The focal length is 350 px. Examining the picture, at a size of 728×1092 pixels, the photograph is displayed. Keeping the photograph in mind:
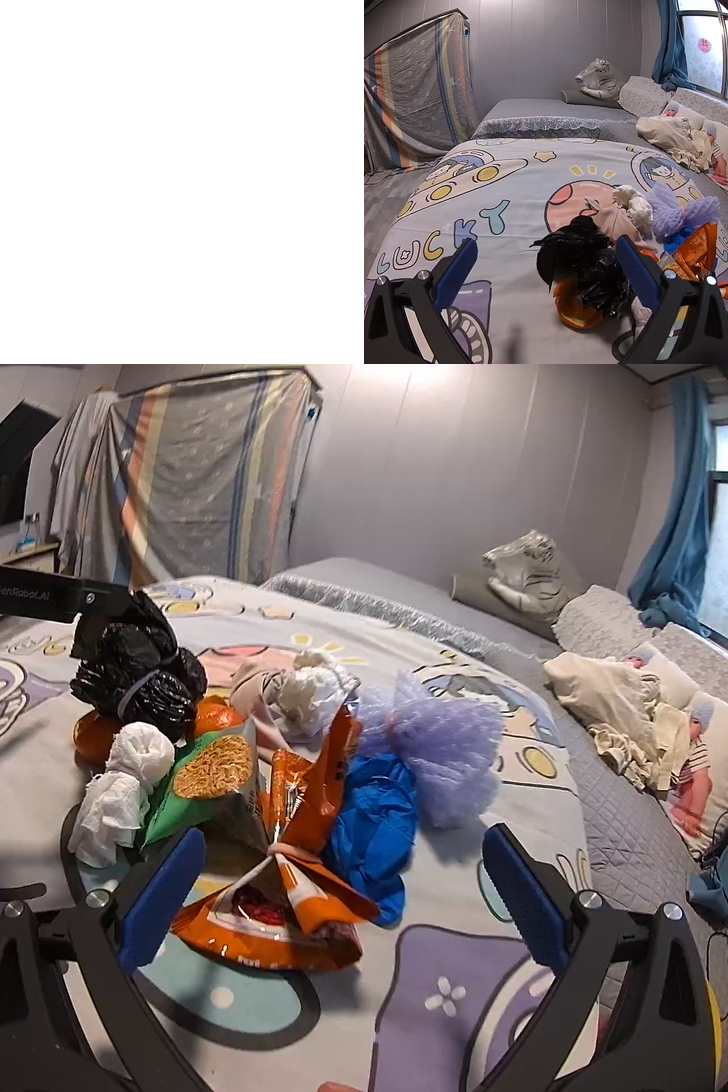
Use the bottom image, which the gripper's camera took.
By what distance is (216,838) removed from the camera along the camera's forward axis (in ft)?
0.549

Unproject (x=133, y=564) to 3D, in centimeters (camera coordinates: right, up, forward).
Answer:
(-147.0, 107.2, 167.0)

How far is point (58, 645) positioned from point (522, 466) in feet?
7.988

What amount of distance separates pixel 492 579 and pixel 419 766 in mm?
1968

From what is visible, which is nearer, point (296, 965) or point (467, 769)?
point (296, 965)

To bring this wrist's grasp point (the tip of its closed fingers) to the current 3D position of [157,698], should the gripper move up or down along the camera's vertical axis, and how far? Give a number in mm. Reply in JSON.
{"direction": "up", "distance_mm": 54}

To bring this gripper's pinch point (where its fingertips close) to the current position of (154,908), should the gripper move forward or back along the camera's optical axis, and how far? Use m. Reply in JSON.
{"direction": "back", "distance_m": 0.063}

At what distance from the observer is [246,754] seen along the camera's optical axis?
172 millimetres

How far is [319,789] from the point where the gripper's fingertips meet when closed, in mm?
25

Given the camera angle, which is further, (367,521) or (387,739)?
(367,521)

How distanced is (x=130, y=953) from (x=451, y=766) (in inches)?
7.16

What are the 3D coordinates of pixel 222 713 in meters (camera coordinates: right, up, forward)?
(-0.091, 0.010, 0.209)

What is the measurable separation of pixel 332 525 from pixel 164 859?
2.327m

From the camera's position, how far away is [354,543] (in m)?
2.016

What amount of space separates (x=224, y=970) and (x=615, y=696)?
0.976 meters

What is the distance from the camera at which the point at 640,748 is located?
26.90 inches

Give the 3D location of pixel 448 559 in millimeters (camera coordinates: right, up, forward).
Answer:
(551, 1074, 1975)

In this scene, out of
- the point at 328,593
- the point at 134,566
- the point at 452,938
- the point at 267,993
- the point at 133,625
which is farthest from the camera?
the point at 134,566

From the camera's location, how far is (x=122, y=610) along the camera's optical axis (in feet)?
0.549

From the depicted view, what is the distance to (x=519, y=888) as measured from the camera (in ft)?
0.269

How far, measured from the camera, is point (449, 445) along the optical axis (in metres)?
1.557

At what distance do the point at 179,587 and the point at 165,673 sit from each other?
42.8cm

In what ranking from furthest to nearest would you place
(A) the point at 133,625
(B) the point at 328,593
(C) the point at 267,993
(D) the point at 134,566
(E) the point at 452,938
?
(D) the point at 134,566
(B) the point at 328,593
(A) the point at 133,625
(E) the point at 452,938
(C) the point at 267,993

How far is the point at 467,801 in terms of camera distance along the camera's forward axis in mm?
198

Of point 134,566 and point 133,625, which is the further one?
point 134,566

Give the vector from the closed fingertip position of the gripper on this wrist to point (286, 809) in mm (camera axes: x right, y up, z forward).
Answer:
(-31, -3, 30)

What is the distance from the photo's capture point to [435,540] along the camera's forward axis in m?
1.923
